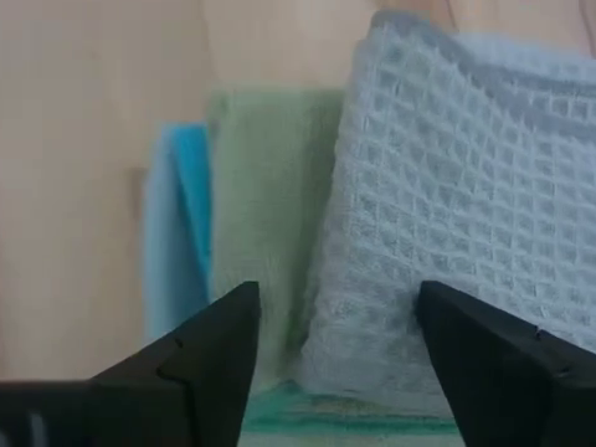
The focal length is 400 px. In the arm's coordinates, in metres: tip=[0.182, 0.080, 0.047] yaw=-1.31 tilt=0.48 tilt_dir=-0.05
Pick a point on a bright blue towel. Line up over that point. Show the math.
Bright blue towel: pixel (174, 199)
Spot straight below the gripper: (340, 294)
Gap right in the image ≈ -0.049 m
Gap up in the image ≈ 0.030 m
Image right, in the arm's axes = (cos(yaw), sin(yaw)) = (cos(-1.31), sin(-1.31)) = (0.258, -0.966)
Image up, in the arm's axes = (-sin(yaw), cos(yaw)) = (0.966, 0.258)
Move = gap right * image right + gap up * image up = -0.049 * (0.258, -0.966) + 0.030 * (0.966, 0.258) = (0.016, 0.055) m
Target = tip + move = (0.182, 0.080) + (0.016, 0.055) = (0.198, 0.135) m
Distance to move = sqrt(0.016^2 + 0.055^2) = 0.057 m
Lined up already (within 0.02 m)? 0.057 >= 0.02, so no
